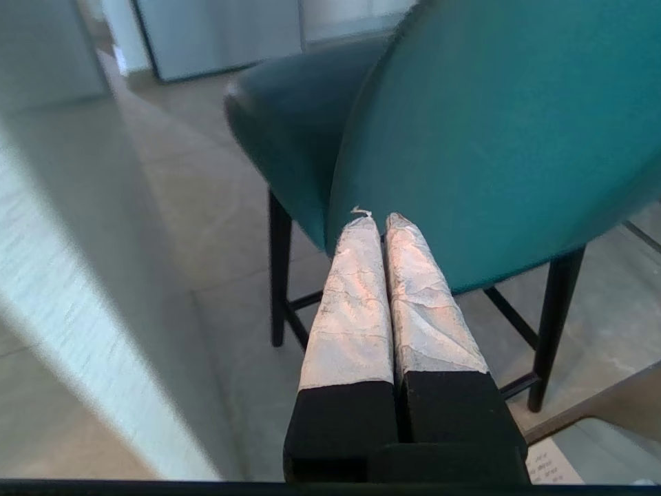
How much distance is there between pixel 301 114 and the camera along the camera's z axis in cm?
47.7

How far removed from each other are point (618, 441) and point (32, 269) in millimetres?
715

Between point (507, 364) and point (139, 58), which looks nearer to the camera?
point (507, 364)

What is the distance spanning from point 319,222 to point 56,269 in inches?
9.27

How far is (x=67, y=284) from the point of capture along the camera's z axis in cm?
19.8

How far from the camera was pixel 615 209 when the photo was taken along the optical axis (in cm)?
35.0

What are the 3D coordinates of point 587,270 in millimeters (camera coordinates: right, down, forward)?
(665, 58, 1134)

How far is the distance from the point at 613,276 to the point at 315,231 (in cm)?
102.4

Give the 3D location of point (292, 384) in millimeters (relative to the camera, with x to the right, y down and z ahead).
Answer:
(-77, 283, 922)

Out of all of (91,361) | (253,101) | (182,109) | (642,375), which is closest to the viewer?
(91,361)

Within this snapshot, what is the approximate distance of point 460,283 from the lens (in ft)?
1.183

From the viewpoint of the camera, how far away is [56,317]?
20.7 cm

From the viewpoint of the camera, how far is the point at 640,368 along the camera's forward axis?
93.7 cm

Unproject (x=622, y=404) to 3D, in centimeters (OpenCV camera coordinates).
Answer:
(59.2, 31.8, 88.1)

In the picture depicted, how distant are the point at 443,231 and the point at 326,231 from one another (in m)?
0.113

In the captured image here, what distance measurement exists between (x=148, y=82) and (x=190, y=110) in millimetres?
305

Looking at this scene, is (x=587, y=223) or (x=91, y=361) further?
(x=587, y=223)

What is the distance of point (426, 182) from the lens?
10.93 inches

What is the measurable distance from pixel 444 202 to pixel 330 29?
2034mm

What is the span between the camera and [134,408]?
0.279m

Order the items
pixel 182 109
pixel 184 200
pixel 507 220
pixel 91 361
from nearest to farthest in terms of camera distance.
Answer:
pixel 91 361 < pixel 507 220 < pixel 184 200 < pixel 182 109

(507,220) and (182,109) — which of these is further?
(182,109)

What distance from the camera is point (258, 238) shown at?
1222 mm
